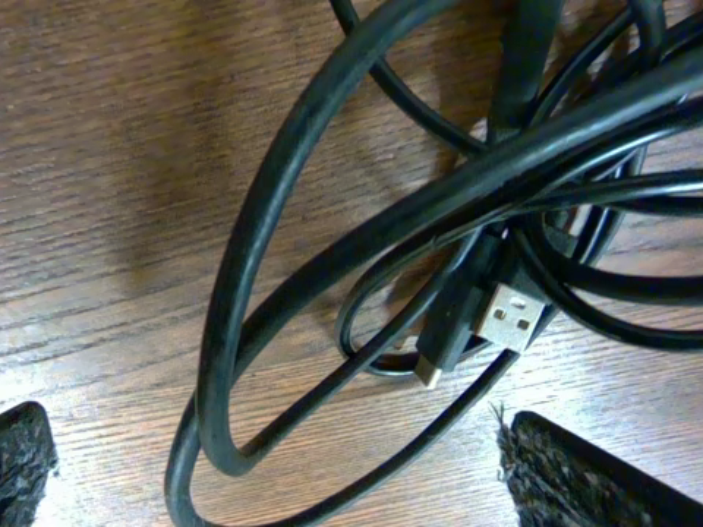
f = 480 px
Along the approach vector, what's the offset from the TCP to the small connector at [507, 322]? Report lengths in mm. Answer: 23 millimeters.
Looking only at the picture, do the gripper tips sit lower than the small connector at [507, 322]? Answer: Yes.
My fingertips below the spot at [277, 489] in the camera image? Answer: No.
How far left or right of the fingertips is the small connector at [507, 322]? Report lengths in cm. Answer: 5.2 centimeters to the right.
